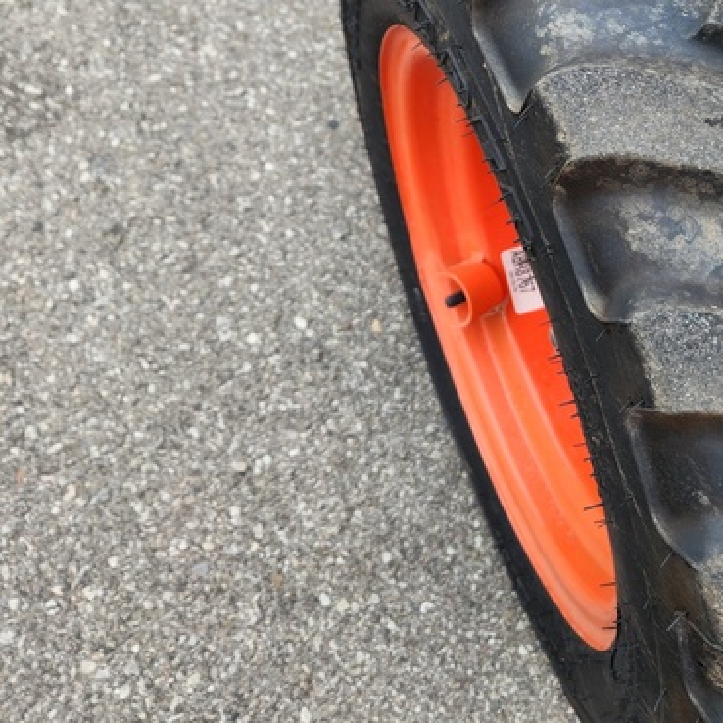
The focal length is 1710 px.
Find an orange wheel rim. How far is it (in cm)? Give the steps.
Location: (498, 339)
Edges: (392, 28), (604, 645)
Apparent span = √((604 − 392)² + (645 − 28)²) = 652 px
True span ≈ 37.0 cm
Distance from the camera = focal length × true span / apparent span = 1710 × 37.0 / 652 = 97.0 cm
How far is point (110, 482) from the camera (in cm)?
95.4
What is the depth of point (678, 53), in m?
0.678
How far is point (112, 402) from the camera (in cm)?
98.0
